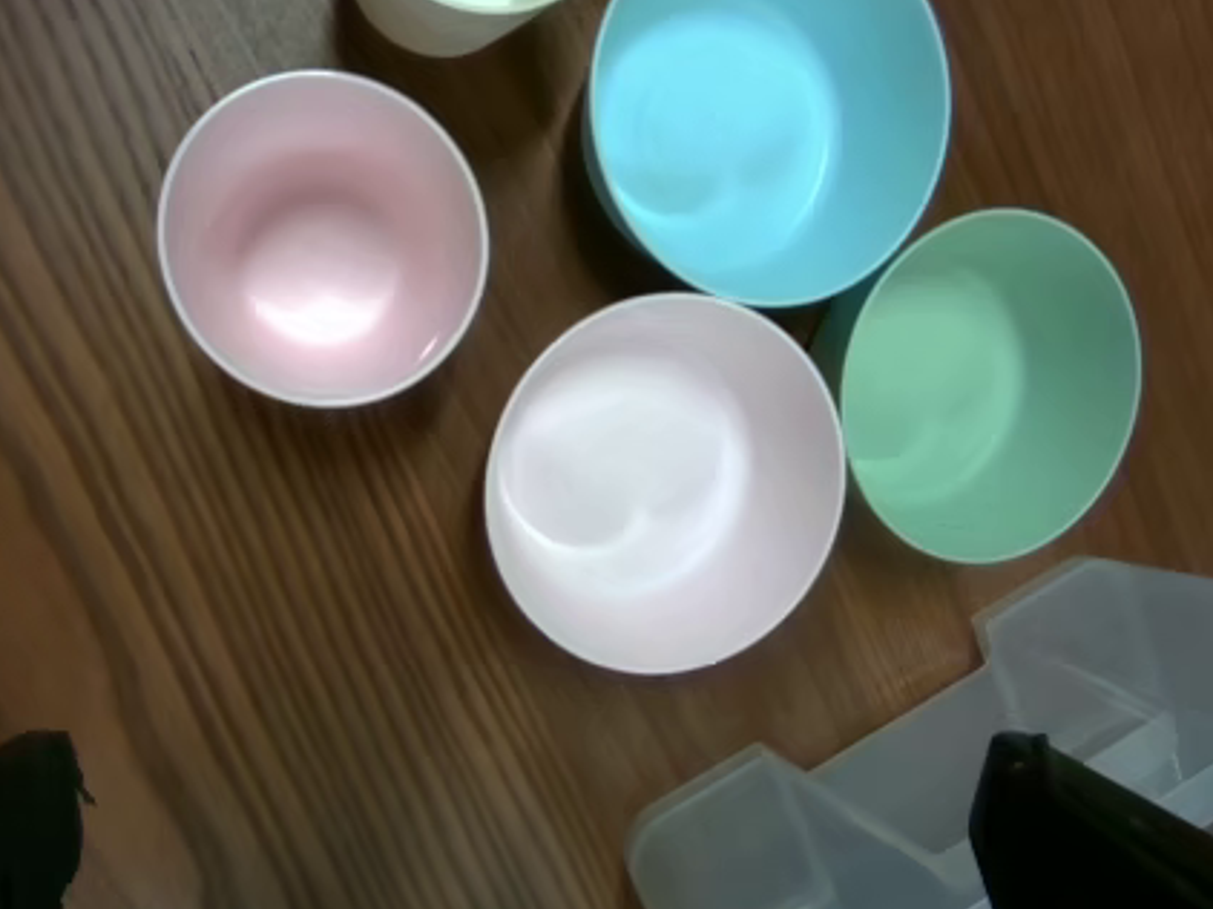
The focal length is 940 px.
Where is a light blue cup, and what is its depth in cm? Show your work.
Location: (771, 104)
Opposite edges: (590, 117), (947, 117)
Size in pixels = 947 - 590 = 357 px
Real size ~ 11.3 cm
Depth = focal length * real size / size in pixels = 940 * 11.3 / 357 = 29.8 cm
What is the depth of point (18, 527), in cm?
28.8
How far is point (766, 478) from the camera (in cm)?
32.4
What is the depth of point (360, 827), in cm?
32.8
